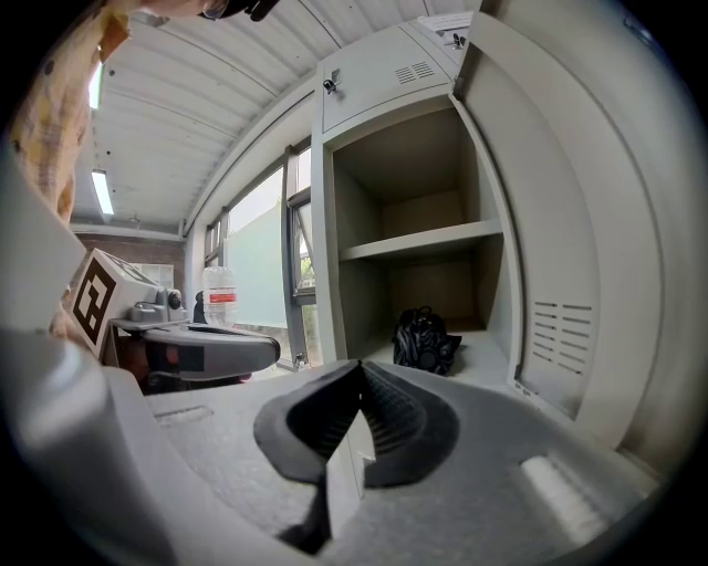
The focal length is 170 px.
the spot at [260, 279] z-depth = 171.7 cm
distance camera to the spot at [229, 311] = 104.4 cm
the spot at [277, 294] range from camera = 156.5 cm
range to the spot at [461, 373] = 20.1 cm
